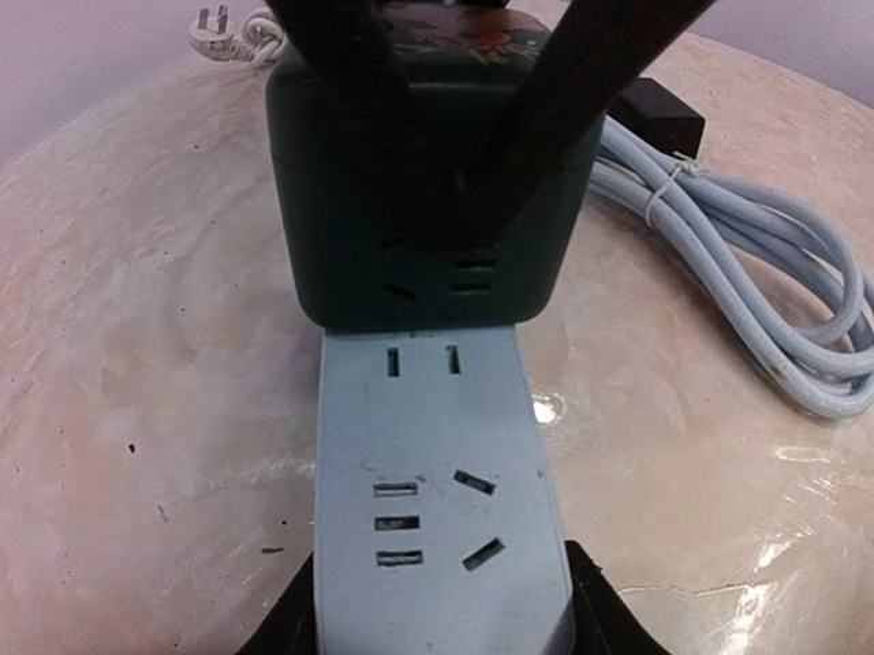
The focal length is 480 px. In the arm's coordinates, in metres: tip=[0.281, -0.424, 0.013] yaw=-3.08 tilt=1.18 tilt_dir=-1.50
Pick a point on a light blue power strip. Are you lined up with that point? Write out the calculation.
Light blue power strip: at (437, 450)
Where the gripper would land, going straight down: (444, 566)
Gap right in the image ≈ 0.000 m
Gap up in the image ≈ 0.017 m
Image right, in the arm's axes = (cos(yaw), sin(yaw)) = (cos(-3.08), sin(-3.08)) = (-0.998, -0.062)
Image up, in the arm's axes = (-sin(yaw), cos(yaw)) = (0.062, -0.998)
Move = gap right * image right + gap up * image up = 0.000 * (-0.998, -0.062) + 0.017 * (0.062, -0.998) = (0.001, -0.017) m
New position = tip + move = (0.281, -0.424) + (0.001, -0.017) = (0.282, -0.441) m
Distance to move = sqrt(0.001^2 + (-0.017)^2) = 0.017 m
Lined up (within 0.02 m)? 0.017 < 0.02, so yes
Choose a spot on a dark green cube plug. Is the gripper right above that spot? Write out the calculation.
Dark green cube plug: at (335, 232)
Where the gripper would land, going straight down: (444, 566)
Gap right in the image ≈ -0.015 m
Gap up in the image ≈ 0.044 m
Image right, in the arm's axes = (cos(yaw), sin(yaw)) = (cos(-3.08), sin(-3.08)) = (-0.998, -0.062)
Image up, in the arm's axes = (-sin(yaw), cos(yaw)) = (0.062, -0.998)
Move = gap right * image right + gap up * image up = -0.015 * (-0.998, -0.062) + 0.044 * (0.062, -0.998) = (0.018, -0.043) m
New position = tip + move = (0.281, -0.424) + (0.018, -0.043) = (0.299, -0.467) m
Distance to move = sqrt(0.018^2 + (-0.043)^2) = 0.047 m
Lined up (within 0.02 m)? 0.047 >= 0.02, so no
